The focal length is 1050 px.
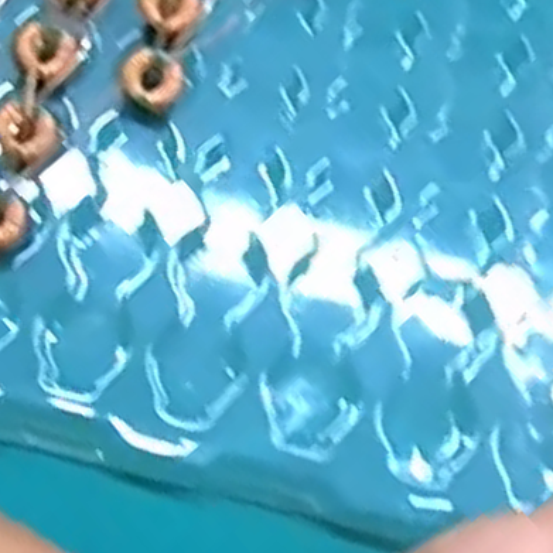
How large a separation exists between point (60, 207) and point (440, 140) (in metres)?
0.137

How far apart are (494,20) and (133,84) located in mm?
137

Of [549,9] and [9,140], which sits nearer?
[9,140]

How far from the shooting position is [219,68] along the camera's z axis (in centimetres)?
36.7

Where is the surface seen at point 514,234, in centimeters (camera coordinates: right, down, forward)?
(8.0, -1.5, 37.2)

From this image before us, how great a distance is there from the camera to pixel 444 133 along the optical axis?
0.382 metres

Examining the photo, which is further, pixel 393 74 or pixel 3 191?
pixel 393 74

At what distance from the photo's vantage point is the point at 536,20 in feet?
1.307

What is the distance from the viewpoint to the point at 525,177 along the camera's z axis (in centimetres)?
37.9

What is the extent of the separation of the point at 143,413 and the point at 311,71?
5.41 inches

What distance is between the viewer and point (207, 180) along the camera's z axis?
363 millimetres

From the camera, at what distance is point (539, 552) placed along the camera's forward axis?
27.7 centimetres

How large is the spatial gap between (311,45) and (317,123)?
0.095ft

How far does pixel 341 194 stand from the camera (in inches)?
14.52

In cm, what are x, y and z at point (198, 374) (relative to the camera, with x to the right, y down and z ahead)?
(-2.5, 3.1, 33.8)

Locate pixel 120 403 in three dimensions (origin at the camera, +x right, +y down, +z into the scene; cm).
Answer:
(-4.9, 4.0, 33.0)

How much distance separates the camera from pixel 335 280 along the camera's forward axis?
35.7 centimetres

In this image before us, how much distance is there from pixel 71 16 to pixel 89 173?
0.057 m

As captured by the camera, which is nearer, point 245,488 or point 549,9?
point 245,488

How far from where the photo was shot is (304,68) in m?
0.377

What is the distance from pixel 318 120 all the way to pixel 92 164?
0.082 m
